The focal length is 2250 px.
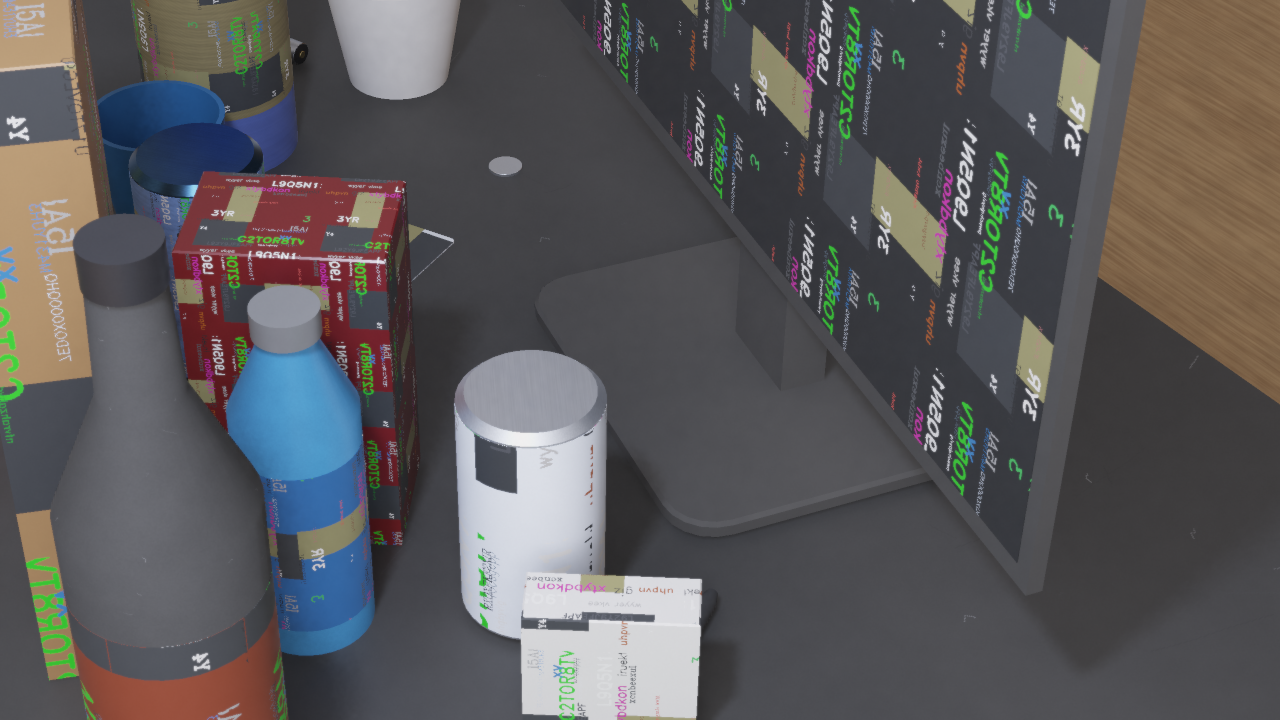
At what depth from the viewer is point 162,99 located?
4.151 feet

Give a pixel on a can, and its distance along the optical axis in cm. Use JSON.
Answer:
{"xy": [528, 478], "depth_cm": 95.9}

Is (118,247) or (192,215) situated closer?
(118,247)

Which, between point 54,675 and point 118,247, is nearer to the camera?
point 118,247

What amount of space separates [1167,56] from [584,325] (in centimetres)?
186.7

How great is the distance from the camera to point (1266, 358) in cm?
238.1

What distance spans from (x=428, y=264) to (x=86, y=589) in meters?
0.484

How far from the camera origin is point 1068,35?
0.803 meters

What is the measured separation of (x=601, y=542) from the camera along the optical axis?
101.2 cm

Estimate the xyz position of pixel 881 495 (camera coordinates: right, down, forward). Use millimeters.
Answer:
(119, 67, 1108)

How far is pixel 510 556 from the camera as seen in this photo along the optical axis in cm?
98.8

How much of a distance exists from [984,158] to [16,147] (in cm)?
36.9

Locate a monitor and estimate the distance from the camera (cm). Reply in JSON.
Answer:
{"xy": [868, 235], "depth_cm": 99.4}

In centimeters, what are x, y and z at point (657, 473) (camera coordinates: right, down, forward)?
(0.9, 5.6, 110.3)

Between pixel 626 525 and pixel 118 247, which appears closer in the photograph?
pixel 118 247

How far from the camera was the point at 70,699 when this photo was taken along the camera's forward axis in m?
0.989

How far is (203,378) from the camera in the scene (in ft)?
3.334

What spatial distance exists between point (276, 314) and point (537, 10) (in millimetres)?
609

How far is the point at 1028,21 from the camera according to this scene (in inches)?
32.53
